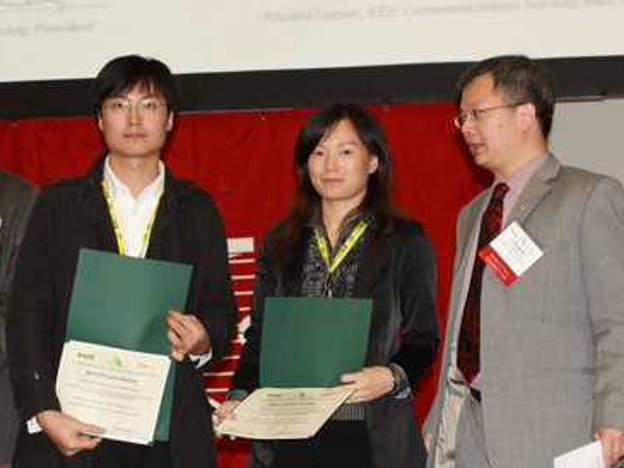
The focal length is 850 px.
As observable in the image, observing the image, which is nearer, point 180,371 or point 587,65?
point 180,371

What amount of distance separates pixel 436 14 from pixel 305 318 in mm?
1704

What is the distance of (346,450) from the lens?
2098mm

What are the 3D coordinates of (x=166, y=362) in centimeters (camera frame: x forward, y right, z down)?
(197, -34, 30)

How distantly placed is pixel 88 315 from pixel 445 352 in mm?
955

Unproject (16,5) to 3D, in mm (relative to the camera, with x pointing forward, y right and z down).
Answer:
(3369, -1200, -928)

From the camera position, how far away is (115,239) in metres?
2.13

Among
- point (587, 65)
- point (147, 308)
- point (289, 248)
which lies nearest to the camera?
point (147, 308)

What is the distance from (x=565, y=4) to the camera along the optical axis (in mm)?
3290

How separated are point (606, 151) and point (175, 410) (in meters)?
2.27

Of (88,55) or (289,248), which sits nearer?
(289,248)

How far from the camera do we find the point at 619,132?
3553 mm

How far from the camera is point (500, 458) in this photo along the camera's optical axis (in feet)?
6.70

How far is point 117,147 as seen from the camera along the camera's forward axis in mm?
2181

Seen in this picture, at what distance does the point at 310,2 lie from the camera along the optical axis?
333cm

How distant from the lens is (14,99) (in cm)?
339

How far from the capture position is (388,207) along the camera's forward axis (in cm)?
234

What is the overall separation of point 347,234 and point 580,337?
25.3 inches

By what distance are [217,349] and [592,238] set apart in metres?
0.93

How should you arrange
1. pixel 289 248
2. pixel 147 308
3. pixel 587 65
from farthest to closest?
pixel 587 65, pixel 289 248, pixel 147 308

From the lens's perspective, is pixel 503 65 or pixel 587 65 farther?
pixel 587 65

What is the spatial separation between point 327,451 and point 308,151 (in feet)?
2.68

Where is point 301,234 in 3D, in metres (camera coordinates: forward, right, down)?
(2.34, -0.03, 0.00)
